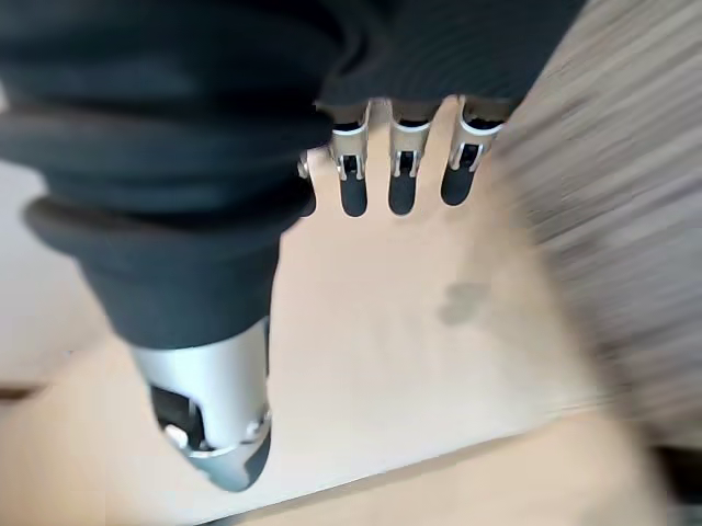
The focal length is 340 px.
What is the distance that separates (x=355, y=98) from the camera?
0.072 meters

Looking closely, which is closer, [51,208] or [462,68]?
[51,208]

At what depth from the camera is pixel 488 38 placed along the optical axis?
0.209 feet

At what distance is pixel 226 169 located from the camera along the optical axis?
4.8cm

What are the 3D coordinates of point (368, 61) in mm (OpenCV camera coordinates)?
(6, -38, 61)

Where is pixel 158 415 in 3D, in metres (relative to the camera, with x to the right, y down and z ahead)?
(-0.032, 0.025, 0.064)

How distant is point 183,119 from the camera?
0.042 metres

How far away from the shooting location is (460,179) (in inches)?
6.32

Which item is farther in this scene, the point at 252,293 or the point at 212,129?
the point at 252,293

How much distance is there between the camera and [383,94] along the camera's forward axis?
76 mm

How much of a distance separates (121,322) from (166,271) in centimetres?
1.6

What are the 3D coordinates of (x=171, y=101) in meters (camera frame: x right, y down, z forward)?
(-0.019, -0.021, 0.041)

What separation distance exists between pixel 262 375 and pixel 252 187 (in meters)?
0.051

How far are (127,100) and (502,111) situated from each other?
12.0cm

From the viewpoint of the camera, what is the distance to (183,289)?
0.056m

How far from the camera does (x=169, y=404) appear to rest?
0.063m

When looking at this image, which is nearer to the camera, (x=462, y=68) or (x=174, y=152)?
(x=174, y=152)

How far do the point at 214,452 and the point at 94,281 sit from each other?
0.039m

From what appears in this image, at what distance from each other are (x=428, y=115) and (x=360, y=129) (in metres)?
0.047

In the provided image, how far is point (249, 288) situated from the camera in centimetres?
6.5
